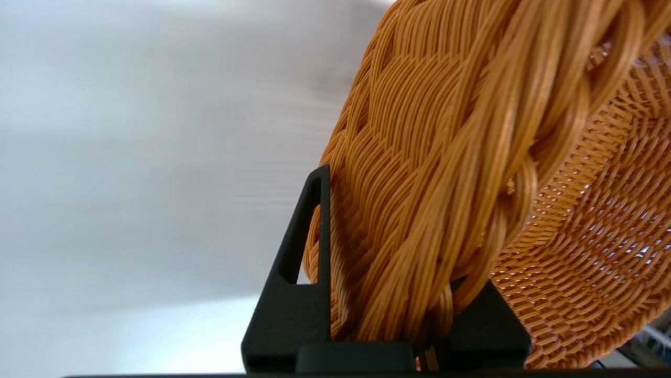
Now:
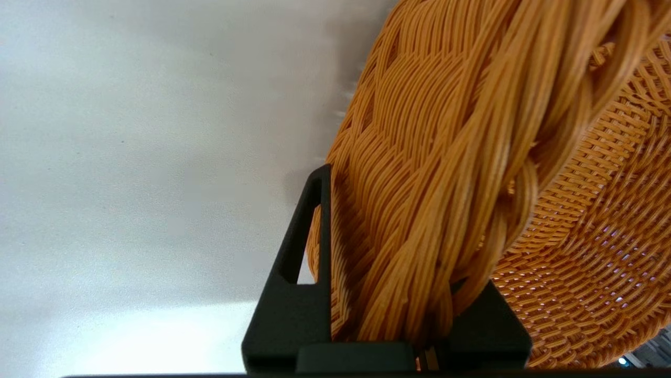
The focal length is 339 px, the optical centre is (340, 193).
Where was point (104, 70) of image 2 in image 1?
[244, 87]
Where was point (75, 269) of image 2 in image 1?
[214, 231]
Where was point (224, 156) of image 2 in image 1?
[308, 139]
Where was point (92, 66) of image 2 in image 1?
[238, 85]
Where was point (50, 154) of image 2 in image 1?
[211, 144]
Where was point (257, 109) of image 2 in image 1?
[327, 104]
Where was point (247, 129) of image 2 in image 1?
[321, 118]
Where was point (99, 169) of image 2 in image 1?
[236, 152]
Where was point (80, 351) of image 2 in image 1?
[208, 307]
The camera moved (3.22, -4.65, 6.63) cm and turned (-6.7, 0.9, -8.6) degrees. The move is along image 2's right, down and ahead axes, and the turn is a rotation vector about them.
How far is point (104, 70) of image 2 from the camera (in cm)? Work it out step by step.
Match in image 1: (244, 87)
Lens distortion: small
With the camera's turn undone = (244, 87) rotated by (6.7, -0.9, 8.6) degrees = (254, 27)
Disparity in x = 254 − 104 = 150 px
Pixels from centre = 254 − 340 = -86 px
Depth = (focal length × move right − pixels from centre × move ahead) / disparity = (339 × 3.22 − (-86) × 6.63) / 150 = (1091.58 − (-570.18)) / 150 = 1661.76 / 150 = 11.1 cm
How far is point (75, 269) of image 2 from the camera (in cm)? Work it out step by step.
Match in image 1: (214, 231)
Lens distortion: small
With the camera's turn undone = (214, 231) rotated by (6.7, -0.9, 8.6) degrees = (207, 172)
Disparity in x = 207 − 75 = 132 px
Pixels from centre = 207 − 340 = -133 px
Depth = (focal length × move right − pixels from centre × move ahead) / disparity = (339 × 3.22 − (-133) × 6.63) / 132 = (1091.58 − (-881.79)) / 132 = 1973.37 / 132 = 14.9 cm
